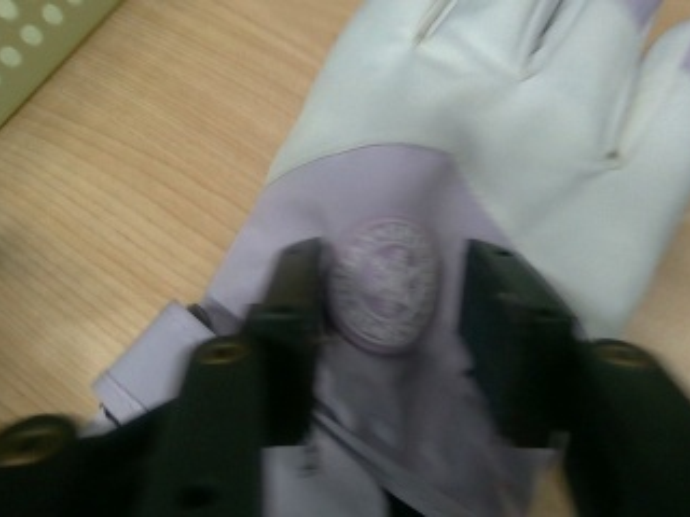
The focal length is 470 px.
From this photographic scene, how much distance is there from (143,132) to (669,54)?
21.0 cm

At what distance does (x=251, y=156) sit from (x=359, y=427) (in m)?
0.155

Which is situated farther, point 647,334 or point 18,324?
point 18,324

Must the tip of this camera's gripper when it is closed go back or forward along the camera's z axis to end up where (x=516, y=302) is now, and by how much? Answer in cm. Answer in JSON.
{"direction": "back", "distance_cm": 3.7}

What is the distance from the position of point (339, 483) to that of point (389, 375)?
23 mm

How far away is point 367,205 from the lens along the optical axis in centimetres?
10.2

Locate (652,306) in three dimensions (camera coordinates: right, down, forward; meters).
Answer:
(0.108, 0.017, 0.163)

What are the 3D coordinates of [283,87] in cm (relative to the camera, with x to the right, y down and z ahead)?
(-2.9, -8.2, 22.3)

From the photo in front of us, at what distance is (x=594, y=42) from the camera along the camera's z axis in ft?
0.334

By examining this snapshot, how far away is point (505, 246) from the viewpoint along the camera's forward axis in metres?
0.103

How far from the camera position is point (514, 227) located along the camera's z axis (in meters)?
0.103

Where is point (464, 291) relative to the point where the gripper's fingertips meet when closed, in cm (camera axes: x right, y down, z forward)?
(1.5, 0.0, -1.6)

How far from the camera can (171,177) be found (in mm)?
214

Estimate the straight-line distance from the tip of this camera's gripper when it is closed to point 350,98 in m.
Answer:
0.046

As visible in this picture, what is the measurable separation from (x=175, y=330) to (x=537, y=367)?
67 mm

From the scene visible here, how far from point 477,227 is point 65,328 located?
17.6 cm

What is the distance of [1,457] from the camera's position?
5.2 cm

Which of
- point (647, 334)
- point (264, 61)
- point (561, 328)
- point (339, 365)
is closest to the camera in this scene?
point (561, 328)

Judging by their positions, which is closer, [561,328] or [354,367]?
[561,328]

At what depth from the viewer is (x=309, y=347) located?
73 millimetres

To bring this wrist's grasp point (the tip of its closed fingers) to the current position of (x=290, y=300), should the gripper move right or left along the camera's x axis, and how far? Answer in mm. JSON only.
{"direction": "left", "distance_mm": 18}

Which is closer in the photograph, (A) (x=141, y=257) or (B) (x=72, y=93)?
(A) (x=141, y=257)

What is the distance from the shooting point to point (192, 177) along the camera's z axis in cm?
21.3

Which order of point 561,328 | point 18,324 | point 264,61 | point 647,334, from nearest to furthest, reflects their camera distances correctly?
1. point 561,328
2. point 647,334
3. point 18,324
4. point 264,61

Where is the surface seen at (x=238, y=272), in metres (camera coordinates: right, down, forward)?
(-0.026, 0.003, 0.114)

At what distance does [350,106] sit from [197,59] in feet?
0.531

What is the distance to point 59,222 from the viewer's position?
0.703ft
